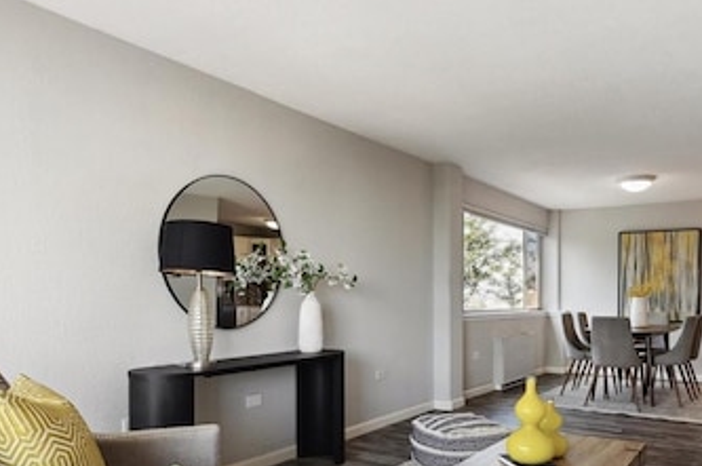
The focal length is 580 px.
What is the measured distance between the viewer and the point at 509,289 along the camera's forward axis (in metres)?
7.78

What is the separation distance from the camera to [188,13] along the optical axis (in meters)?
3.03

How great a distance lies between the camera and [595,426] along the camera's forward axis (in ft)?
15.3

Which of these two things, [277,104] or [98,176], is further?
[277,104]

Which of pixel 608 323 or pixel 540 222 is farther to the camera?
pixel 540 222

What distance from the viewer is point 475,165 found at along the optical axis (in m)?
5.92

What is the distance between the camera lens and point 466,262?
273 inches

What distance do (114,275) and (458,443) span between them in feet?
6.92

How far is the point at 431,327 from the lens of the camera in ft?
18.5

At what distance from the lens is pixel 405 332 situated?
5262 millimetres

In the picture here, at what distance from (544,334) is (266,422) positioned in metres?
5.51

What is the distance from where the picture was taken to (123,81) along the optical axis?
338 cm

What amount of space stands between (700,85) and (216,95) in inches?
118

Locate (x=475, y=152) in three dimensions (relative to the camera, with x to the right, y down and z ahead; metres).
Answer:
(1.17, -0.71, 5.41)

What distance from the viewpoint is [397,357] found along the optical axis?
5.14 meters

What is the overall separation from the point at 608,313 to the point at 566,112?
15.3 ft

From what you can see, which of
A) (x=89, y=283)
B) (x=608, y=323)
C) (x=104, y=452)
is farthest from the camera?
(x=608, y=323)

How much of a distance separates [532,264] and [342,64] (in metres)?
5.68

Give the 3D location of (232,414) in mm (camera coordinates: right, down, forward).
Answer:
(-746, 1178, 3734)

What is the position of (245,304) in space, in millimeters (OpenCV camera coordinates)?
(-667, 485, 3868)

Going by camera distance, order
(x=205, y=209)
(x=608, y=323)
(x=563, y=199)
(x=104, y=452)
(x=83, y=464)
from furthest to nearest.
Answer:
1. (x=563, y=199)
2. (x=608, y=323)
3. (x=205, y=209)
4. (x=104, y=452)
5. (x=83, y=464)

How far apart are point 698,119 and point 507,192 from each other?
3.20 meters
